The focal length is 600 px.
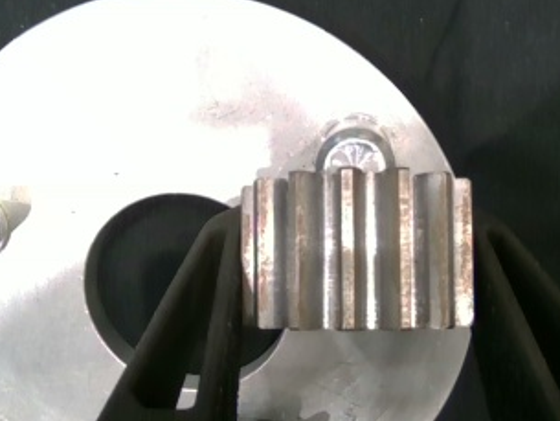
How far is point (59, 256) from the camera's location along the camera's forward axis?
0.477ft

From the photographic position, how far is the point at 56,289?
14.8 cm

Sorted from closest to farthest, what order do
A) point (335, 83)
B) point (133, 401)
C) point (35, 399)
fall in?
point (133, 401)
point (335, 83)
point (35, 399)

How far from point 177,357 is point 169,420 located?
15 mm

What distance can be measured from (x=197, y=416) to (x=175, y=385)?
0.013m

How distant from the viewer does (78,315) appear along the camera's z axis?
149 mm

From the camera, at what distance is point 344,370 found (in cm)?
14.3

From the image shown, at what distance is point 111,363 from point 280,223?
0.074m

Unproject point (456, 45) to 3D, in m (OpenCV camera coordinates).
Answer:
(0.038, -0.036, 0.131)

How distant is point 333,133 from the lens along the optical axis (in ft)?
0.405

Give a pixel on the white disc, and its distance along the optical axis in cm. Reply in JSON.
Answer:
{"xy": [48, 124], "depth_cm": 13.3}

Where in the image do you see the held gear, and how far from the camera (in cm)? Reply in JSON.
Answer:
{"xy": [362, 252], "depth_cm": 10.0}

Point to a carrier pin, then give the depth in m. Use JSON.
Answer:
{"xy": [346, 149], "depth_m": 0.118}

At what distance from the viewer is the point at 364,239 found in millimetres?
101

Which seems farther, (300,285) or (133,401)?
(300,285)

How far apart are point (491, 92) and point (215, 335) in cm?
8.4

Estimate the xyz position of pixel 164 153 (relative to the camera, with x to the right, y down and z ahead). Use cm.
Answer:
(-2.5, -1.2, 13.2)

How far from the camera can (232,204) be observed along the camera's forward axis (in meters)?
0.132

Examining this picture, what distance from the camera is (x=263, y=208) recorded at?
105 mm

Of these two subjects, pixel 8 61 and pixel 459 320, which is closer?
pixel 459 320
